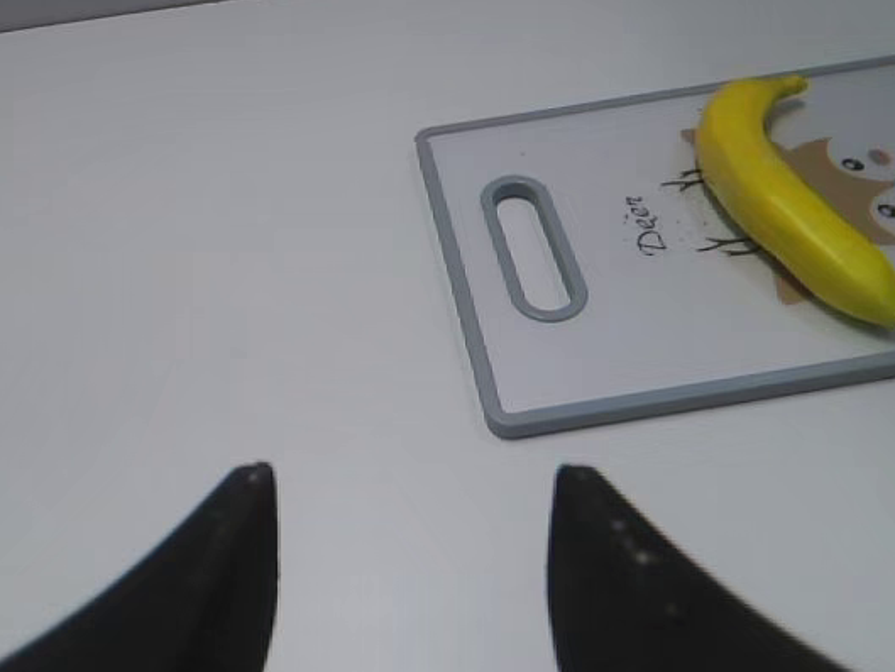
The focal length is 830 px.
Lateral offset, tool tip to the board at (530, 417)? Answer: 58 millimetres right
Align with the slot handle at (533, 247): left or right? Answer: right
How far must you still advance to be level with the board at (530, 417)? Answer: approximately 240 millimetres
How far in front of the end effector tip, along its axis, is the slot handle at (533, 247)? Answer: approximately 343 millimetres
